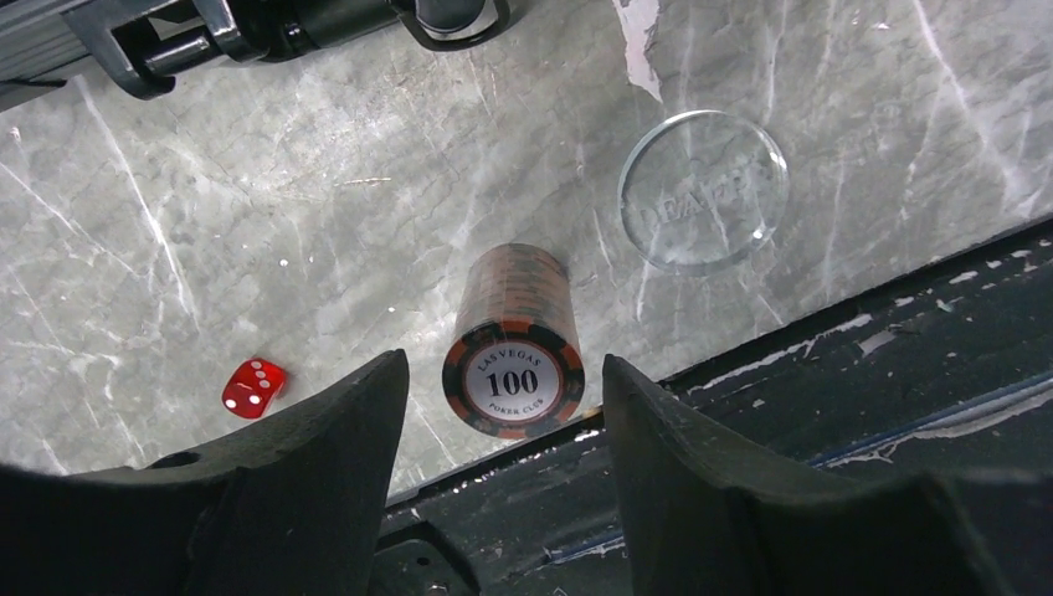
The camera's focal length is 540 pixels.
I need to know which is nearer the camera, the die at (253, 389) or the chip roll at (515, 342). the chip roll
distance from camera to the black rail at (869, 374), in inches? about 8.7 in
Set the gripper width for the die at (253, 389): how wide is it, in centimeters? about 2.4 cm
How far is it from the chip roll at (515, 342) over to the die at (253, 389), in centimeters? about 12.9 cm
